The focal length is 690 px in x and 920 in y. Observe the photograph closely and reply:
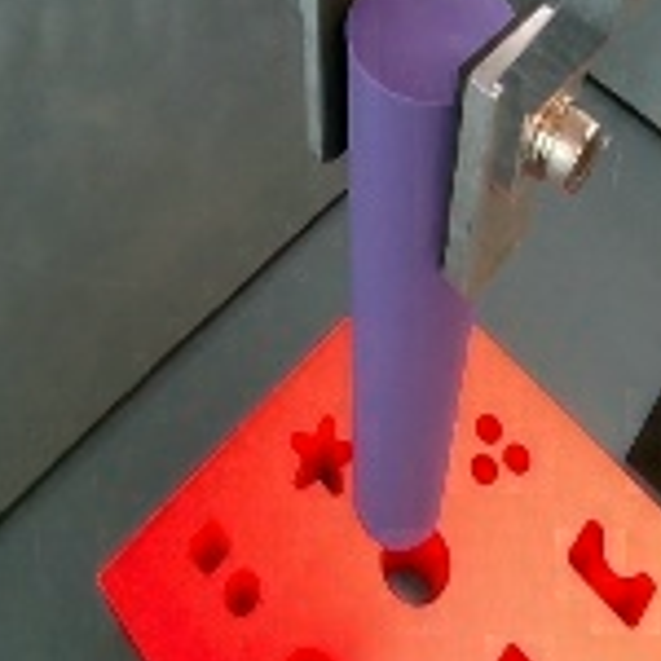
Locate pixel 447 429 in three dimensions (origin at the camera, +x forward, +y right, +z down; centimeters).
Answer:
(20.6, 3.5, 2.2)

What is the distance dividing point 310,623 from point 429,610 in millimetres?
58

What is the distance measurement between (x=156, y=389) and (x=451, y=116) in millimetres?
369

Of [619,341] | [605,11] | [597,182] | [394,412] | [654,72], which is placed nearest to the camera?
[605,11]

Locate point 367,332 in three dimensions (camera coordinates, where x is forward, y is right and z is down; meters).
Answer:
(0.175, 0.010, 0.000)

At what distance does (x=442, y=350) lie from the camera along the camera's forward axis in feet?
0.573

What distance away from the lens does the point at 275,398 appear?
1.274 feet

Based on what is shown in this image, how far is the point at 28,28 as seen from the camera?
16.06 inches

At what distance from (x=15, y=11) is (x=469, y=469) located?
323mm

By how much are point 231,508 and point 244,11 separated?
0.887 ft

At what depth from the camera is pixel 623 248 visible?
518 millimetres

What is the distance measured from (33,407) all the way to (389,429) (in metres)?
0.304

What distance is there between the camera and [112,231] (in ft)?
1.476

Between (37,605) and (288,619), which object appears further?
(37,605)

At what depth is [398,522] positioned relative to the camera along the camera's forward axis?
234 mm

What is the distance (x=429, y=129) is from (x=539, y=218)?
0.429 metres

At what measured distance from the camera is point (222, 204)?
0.496 metres

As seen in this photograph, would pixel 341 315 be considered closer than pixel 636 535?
No

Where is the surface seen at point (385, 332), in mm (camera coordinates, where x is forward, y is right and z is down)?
(170, 14, 0)

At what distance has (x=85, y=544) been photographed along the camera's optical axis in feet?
1.324

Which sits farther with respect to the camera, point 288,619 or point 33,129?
point 33,129

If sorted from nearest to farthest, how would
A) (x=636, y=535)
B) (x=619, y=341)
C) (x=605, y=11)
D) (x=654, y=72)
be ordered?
(x=605, y=11)
(x=636, y=535)
(x=619, y=341)
(x=654, y=72)

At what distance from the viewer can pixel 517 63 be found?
11.4 centimetres
